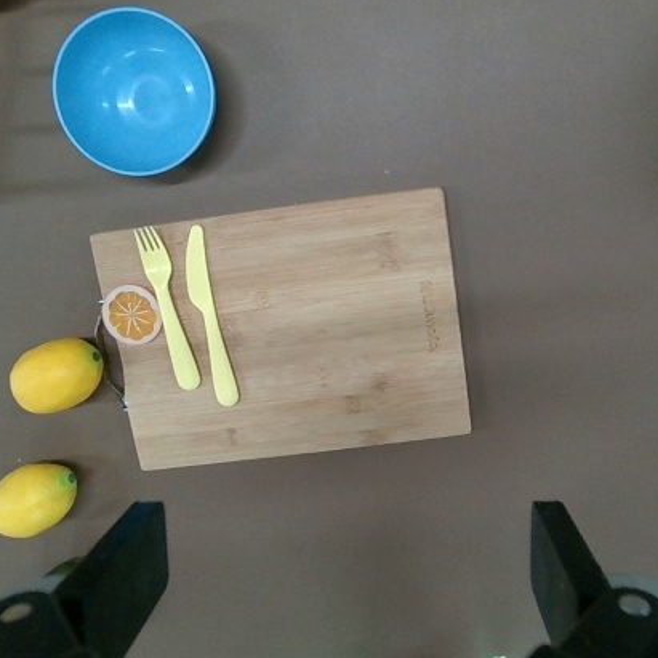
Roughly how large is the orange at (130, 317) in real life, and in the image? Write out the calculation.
True size: about 5.6 cm
Opposite edges: (123, 285), (137, 342)
Size in the image = sqrt((137 - 123)^2 + (342 - 285)^2) = 59 px
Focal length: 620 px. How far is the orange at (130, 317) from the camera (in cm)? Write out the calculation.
Distance = focal length * true size / size in the image = 620 * 5.6 / 59 = 58.8 cm
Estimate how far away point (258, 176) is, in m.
0.572
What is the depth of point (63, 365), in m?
0.555
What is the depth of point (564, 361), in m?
0.597
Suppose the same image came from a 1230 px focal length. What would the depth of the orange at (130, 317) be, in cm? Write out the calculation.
Distance = focal length * true size / size in the image = 1230 * 5.6 / 59 = 116.7 cm
